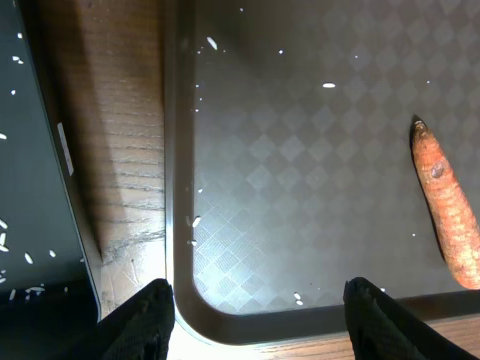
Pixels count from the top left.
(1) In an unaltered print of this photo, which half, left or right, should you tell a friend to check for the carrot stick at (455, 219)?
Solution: right
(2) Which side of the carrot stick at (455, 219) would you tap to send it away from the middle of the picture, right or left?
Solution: left
